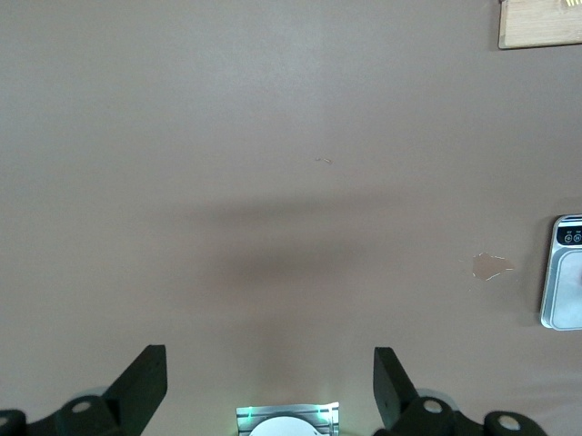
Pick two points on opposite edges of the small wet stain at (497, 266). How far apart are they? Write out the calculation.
Physical size ≈ 7.1 cm
Edge pixels: (473, 266), (514, 266)
Apparent size = 514 - 473 = 41 px
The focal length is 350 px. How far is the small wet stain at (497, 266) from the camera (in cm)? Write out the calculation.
Depth = focal length * physical size / apparent size = 350 * 7.1 / 41 = 60.6 cm
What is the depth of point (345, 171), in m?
0.546
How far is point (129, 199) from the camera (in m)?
0.552
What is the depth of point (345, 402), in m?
0.667
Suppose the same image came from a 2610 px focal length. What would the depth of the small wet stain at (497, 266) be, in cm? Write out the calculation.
Depth = focal length * physical size / apparent size = 2610 * 7.1 / 41 = 452.0 cm
